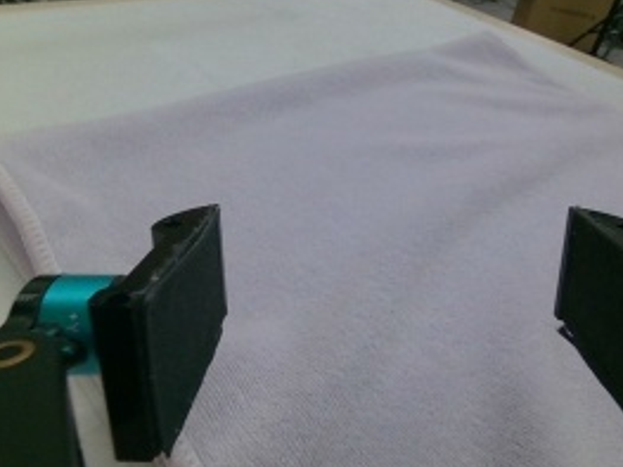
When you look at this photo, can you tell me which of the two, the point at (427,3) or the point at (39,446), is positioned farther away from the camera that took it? the point at (427,3)
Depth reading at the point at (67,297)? approx. 3.1 inches
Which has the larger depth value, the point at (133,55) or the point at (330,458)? the point at (133,55)
